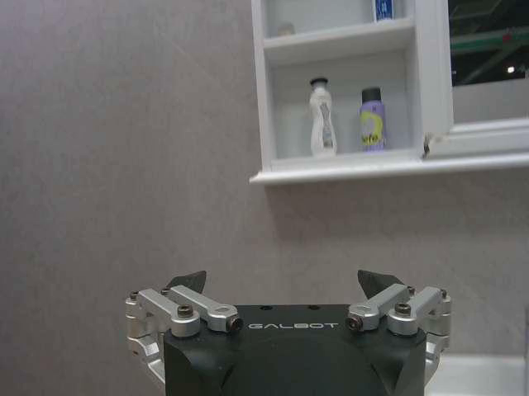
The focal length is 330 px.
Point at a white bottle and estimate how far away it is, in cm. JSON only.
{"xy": [324, 136], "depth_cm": 58.8}
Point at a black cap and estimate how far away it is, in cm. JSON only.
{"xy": [369, 94], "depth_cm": 58.9}
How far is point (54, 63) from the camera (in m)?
0.792
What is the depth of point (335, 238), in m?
0.676
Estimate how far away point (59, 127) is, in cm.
79.7
